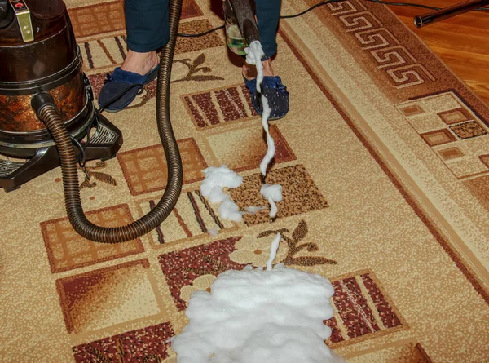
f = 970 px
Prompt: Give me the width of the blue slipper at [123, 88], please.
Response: 0.3 ft

